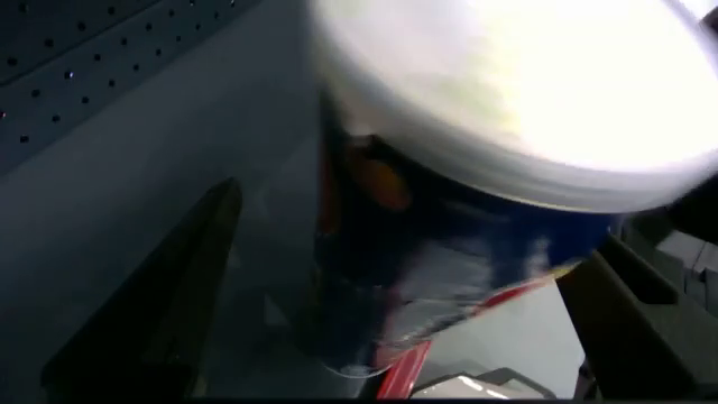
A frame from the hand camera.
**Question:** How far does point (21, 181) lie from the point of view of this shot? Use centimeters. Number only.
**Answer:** 25.8

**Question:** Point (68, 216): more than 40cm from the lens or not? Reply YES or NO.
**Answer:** NO

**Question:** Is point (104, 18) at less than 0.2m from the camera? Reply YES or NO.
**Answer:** NO

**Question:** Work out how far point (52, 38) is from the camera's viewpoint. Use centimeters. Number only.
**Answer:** 24.9

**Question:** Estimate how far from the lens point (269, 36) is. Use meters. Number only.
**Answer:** 0.375

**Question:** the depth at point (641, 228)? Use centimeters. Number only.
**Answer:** 44.9

